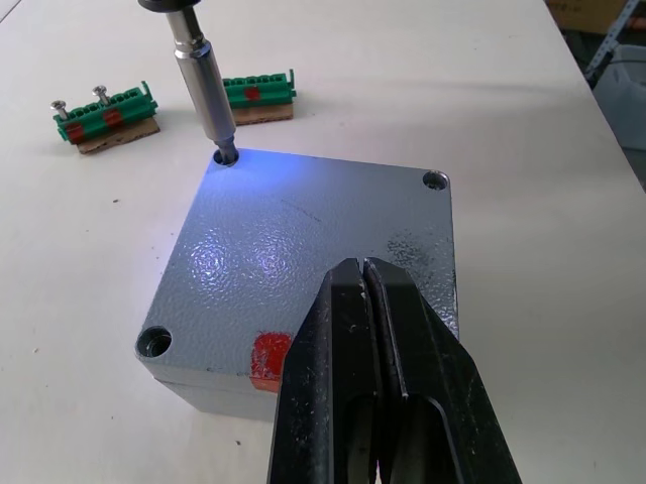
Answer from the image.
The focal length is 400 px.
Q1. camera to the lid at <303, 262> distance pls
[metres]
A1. about 0.110m

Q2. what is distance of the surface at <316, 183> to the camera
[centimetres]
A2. about 12.7cm

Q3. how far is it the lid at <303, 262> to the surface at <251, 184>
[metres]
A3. about 0.033m

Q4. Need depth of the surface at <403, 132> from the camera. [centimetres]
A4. about 21.9cm

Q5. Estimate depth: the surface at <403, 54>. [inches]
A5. about 10.2in

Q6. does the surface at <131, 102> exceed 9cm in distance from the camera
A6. yes

